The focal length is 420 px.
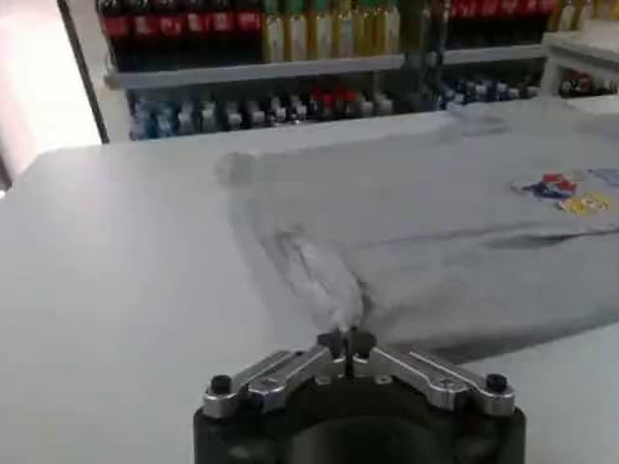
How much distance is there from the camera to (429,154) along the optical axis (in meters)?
0.489

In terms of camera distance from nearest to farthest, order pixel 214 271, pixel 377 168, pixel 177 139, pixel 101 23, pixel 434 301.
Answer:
pixel 434 301
pixel 214 271
pixel 377 168
pixel 177 139
pixel 101 23

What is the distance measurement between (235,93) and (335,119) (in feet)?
1.210

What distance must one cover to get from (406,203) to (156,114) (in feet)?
3.918

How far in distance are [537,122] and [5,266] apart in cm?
63.5

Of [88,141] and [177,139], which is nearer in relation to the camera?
[177,139]

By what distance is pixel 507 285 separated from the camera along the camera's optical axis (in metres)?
0.289

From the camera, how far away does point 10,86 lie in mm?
1680

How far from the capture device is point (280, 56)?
48.71 inches

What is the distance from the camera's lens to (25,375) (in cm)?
24.6

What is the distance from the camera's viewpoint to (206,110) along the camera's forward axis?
1.289 m

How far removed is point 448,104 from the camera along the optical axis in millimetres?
1416

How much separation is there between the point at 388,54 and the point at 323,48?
21.1 cm

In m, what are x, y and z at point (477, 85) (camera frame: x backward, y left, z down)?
(-1.446, -0.590, -0.516)

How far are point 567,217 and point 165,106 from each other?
1.307m

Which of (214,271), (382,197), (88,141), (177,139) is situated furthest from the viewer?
(88,141)

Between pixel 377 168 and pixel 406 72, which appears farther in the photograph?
pixel 406 72

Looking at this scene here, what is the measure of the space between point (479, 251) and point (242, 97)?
127.2cm

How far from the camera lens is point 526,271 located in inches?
11.88

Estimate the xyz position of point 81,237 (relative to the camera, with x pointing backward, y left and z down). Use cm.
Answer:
(-36.7, 19.9, 0.5)

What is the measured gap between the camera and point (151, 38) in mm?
1150

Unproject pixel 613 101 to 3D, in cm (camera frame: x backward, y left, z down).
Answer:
(-64.6, -48.4, -20.8)

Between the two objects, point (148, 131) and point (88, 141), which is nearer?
point (148, 131)
